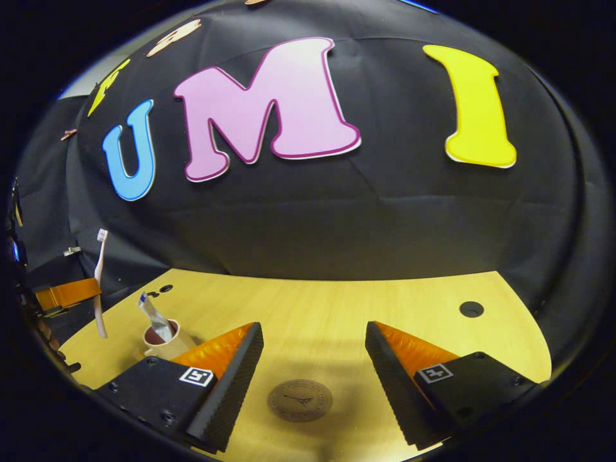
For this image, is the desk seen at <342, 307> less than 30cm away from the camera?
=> No
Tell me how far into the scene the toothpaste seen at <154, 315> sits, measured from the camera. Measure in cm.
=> That's 23.5cm.
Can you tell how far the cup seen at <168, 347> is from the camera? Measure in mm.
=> I'd estimate 210mm.
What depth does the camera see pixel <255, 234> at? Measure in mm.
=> It's 470mm away.
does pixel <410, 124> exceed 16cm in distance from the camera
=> Yes
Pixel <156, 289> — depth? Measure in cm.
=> It's roughly 53.7cm from the lens.
